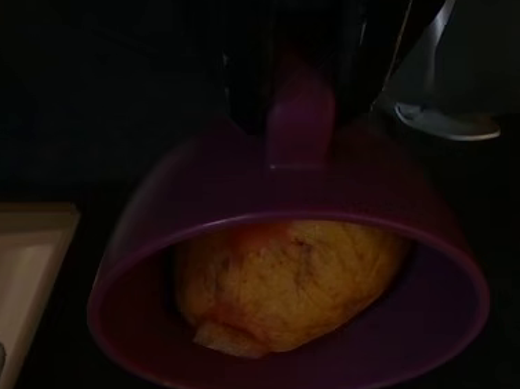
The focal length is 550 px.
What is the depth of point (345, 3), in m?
0.072
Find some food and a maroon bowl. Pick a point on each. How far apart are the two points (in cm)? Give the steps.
Food: at (264, 288), depth ≈ 13.1 cm
Maroon bowl: at (324, 189), depth ≈ 9.0 cm
Difference in the image plane ≈ 2.6 cm
Depth difference = 13.1 − 9.0 = 4.1 cm
Distance = √(difference in the image plane² + depth difference²) = √(2.6² + 4.1²) = 4.9 cm
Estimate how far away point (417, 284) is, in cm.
15.1
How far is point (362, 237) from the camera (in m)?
0.126
